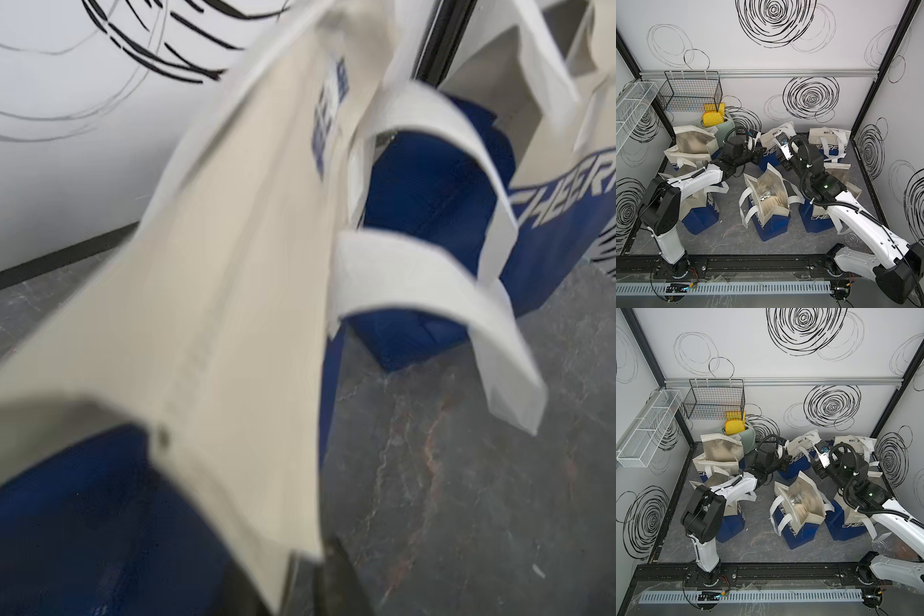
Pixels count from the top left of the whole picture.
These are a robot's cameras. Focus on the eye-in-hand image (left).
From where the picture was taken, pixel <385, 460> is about 34.8 cm away.
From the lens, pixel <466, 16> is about 59.3 cm away.
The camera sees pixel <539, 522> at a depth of 34.6 cm.
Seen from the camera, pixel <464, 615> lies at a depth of 29.8 cm.
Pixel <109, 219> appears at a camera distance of 44.7 cm.
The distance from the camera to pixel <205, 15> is 39.5 cm.
